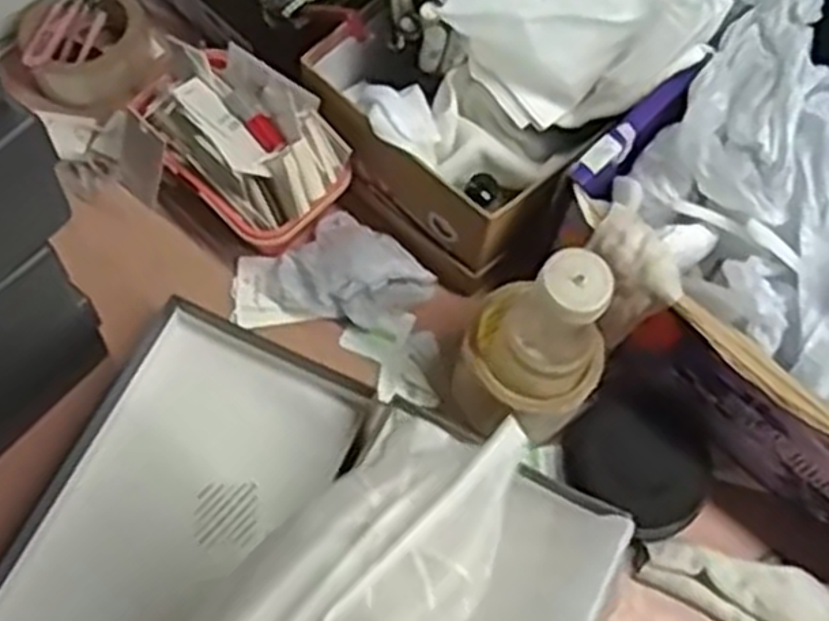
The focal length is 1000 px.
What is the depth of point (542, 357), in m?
0.581
